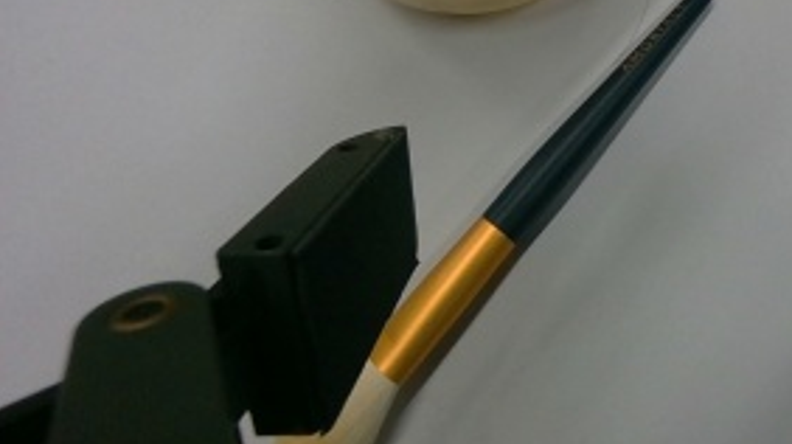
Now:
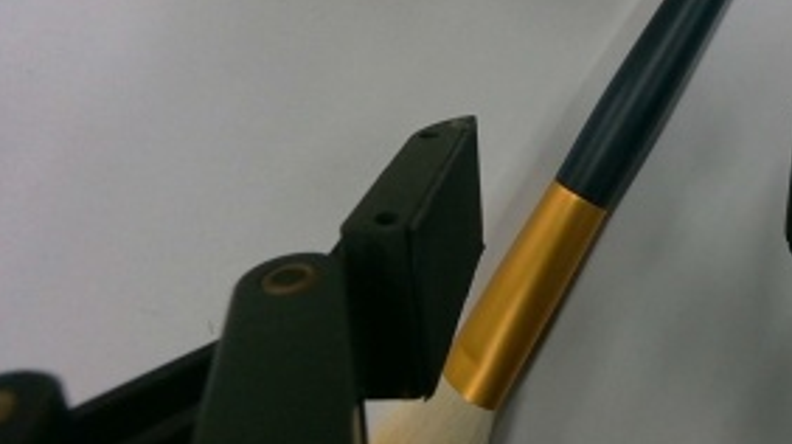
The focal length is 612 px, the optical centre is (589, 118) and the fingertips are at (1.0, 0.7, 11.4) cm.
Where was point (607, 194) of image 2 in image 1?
[518, 229]
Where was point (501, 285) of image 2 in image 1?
[425, 289]
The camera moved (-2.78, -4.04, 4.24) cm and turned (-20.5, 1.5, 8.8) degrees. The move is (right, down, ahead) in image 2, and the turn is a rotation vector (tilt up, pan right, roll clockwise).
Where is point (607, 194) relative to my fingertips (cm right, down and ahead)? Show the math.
In image 1: (518, 229)
Lens distortion: small
With the camera's turn undone = (518, 229) rotated by (20.5, -1.5, -8.8) degrees = (503, 19)
Parallax in y = 19 − 194 = -175 px
Pixels from centre = 19 − 118 = -99 px
Depth = (focal length × move down − pixels from centre × move ahead) ÷ parallax = (612 × (-4.04) − (-99) × 4.24) ÷ (-175) = (-2472.48 − (-419.76)) ÷ (-175) = -2052.72 ÷ (-175) = 11.7 cm
Right of the camera = (x − centre x) × depth ÷ focal length = (607 − 589) × 11.7 ÷ 612 = 0.3 cm
Down from the camera = (y − centre y) × depth ÷ focal length = (194 − 118) × 11.7 ÷ 612 = 1.5 cm
Offset = (right, down, depth) − fingertips = (0.3, 1.5, 11.7) − (1.0, 0.7, 11.4) = (-0.7, 0.8, 0.3) cm
Is that point where the fingertips would close? yes
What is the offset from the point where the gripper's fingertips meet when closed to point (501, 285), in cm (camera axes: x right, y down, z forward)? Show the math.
In image 1: (425, 289)
Lens distortion: small
With the camera's turn undone = (425, 289) rotated by (20.5, -1.5, -8.8) degrees = (425, 90)
Parallax in y = 90 − 285 = -195 px
Pixels from centre = 90 − 118 = -28 px
Depth = (focal length × move down − pixels from centre × move ahead) ÷ parallax = (612 × (-4.04) − (-28) × 4.24) ÷ (-195) = (-2472.48 − (-118.72)) ÷ (-195) = -2353.76 ÷ (-195) = 12.1 cm
Right of the camera = (x − centre x) × depth ÷ focal length = (501 − 589) × 12.1 ÷ 612 = -1.7 cm
Down from the camera = (y − centre y) × depth ÷ focal length = (285 − 118) × 12.1 ÷ 612 = 3.3 cm
Offset = (right, down, depth) − fingertips = (-1.7, 3.3, 12.1) − (1.0, 0.7, 11.4) = (-2.7, 2.6, 0.7) cm
Is that point where the fingertips would close? no
